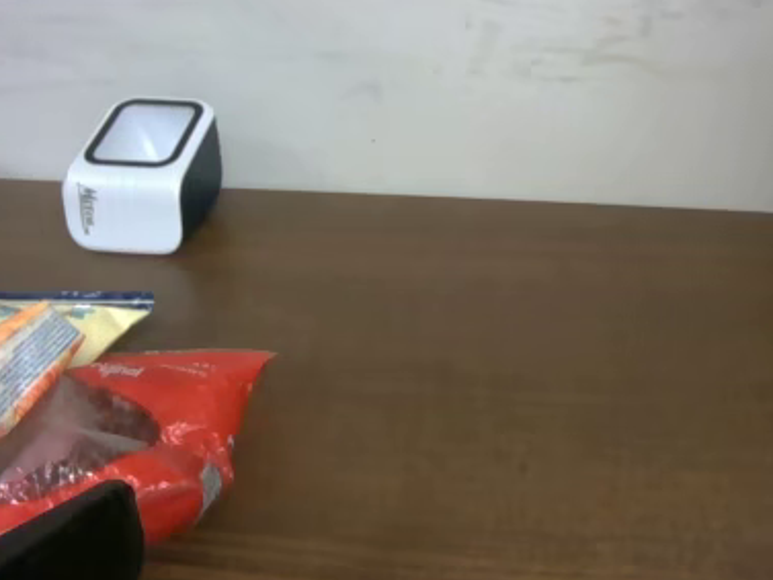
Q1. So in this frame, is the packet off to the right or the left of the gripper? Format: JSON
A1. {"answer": "left"}

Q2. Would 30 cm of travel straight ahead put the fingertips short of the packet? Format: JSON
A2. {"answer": false}

